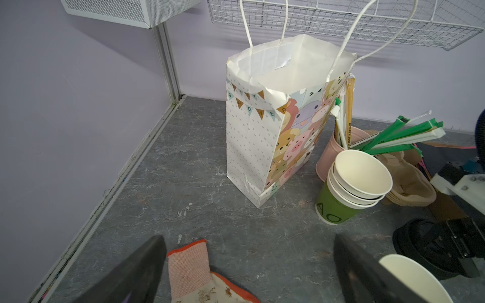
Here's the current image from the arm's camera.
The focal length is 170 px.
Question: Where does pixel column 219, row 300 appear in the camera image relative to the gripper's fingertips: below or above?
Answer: below

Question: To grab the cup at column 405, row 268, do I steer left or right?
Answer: right

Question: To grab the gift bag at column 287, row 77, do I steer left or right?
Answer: right

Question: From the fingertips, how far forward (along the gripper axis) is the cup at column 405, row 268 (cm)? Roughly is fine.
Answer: about 8 cm

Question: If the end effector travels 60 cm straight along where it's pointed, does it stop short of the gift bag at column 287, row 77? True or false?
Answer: false

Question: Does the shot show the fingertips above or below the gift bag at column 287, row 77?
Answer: below

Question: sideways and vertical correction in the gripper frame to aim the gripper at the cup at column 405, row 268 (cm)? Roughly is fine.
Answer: 22 cm to the right and 16 cm down

